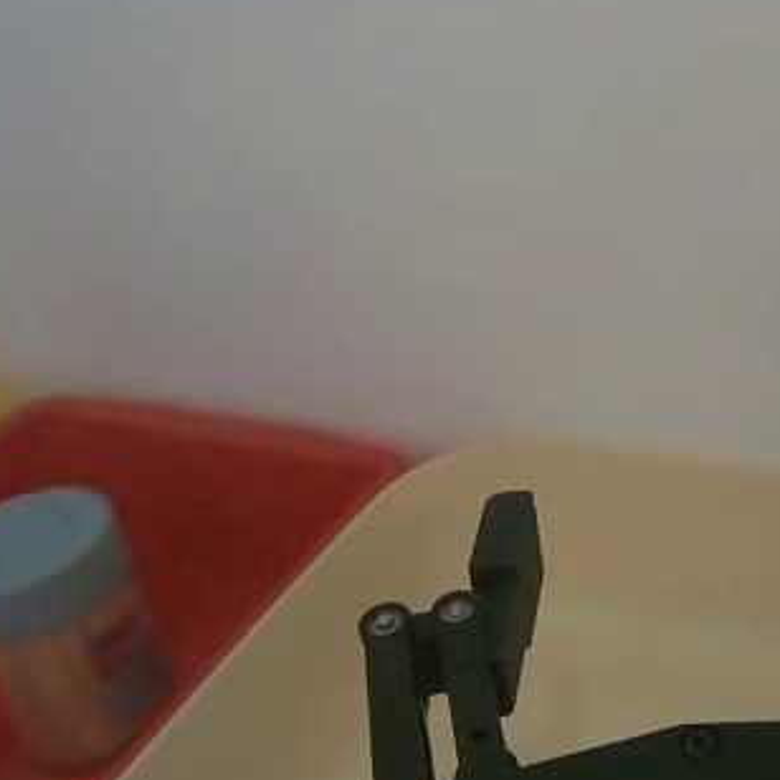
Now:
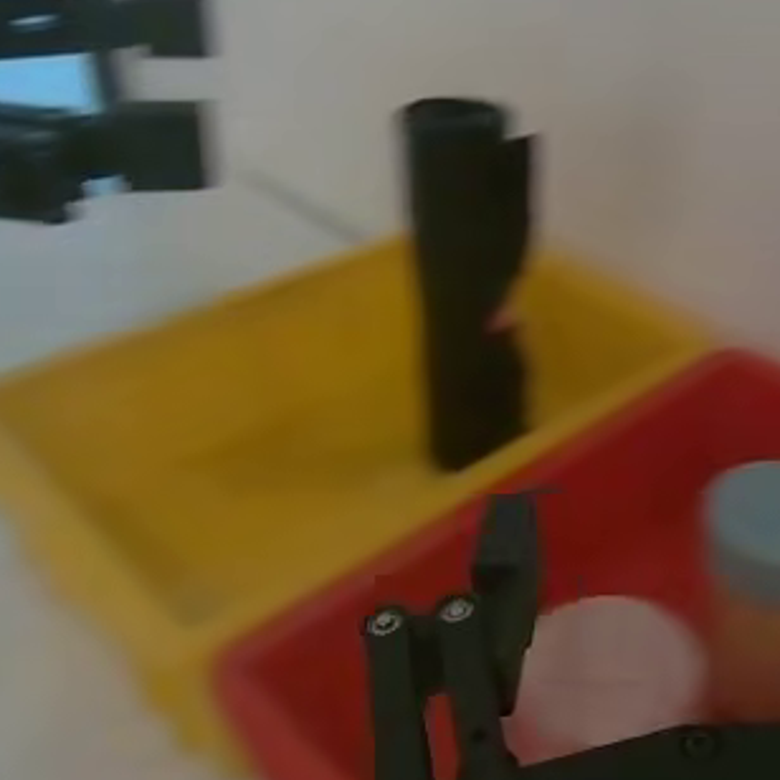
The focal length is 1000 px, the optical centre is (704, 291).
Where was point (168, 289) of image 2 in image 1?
out of view
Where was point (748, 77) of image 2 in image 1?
[79, 51]
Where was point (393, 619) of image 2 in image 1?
on the gripper
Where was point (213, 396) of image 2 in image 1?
out of view
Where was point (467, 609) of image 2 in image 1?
on the gripper
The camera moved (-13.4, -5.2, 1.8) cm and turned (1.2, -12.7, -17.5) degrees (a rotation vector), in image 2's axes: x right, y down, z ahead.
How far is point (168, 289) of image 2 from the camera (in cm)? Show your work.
Match in image 1: out of view, so can't triangulate
Depth ≈ 58.5 cm
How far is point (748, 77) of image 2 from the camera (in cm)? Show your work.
Match in image 1: (79, 51)
Lens distortion: too large to triangulate
Depth ≈ 40.5 cm
